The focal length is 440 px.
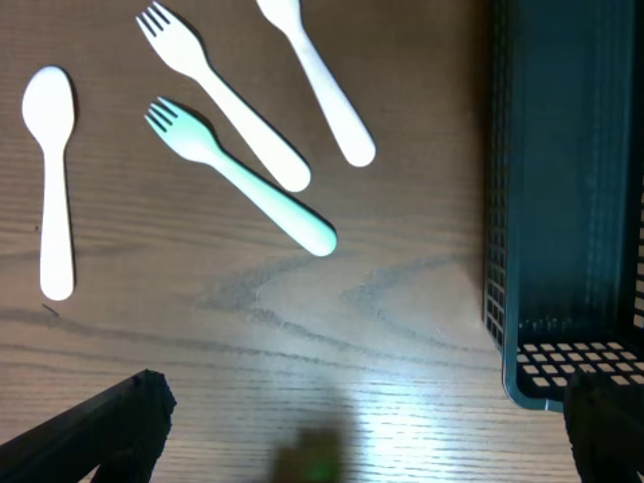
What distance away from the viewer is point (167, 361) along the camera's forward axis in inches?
13.01

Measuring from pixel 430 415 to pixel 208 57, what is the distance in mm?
302

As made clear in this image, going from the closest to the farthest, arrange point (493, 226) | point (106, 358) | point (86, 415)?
point (86, 415) → point (493, 226) → point (106, 358)

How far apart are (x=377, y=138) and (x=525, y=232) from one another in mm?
125

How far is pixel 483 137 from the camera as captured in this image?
0.298 meters

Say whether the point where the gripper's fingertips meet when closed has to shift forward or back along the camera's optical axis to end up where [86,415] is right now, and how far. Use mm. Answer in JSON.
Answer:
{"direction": "back", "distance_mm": 19}

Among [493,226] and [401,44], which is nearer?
[493,226]

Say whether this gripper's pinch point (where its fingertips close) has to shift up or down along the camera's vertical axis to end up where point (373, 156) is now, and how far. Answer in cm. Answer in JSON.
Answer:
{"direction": "up", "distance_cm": 9.3}

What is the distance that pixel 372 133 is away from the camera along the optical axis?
0.303 m

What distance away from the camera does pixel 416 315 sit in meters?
0.314

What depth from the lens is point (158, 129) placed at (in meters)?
0.308

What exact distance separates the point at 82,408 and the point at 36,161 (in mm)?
301

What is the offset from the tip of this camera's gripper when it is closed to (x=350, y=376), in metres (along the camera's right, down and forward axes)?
(0.014, 0.066, 0.228)

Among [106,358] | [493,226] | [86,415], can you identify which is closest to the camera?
[86,415]

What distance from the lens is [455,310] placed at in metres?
0.312

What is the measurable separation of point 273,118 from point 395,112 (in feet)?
0.278

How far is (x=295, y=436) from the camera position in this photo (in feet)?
1.083

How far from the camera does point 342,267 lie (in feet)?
1.031

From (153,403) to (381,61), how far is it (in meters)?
0.268

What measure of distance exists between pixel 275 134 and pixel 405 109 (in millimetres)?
92

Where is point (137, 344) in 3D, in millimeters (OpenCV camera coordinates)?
(-134, 75, 330)

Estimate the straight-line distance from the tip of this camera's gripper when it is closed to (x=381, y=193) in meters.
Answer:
0.225

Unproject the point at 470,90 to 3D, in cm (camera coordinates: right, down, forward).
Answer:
(10.4, -10.5, 29.5)

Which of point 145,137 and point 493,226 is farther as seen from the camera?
point 145,137

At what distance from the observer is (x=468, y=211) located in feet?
0.997

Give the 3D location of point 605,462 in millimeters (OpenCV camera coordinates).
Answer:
(53, 42, 77)

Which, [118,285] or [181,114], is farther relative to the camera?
[118,285]
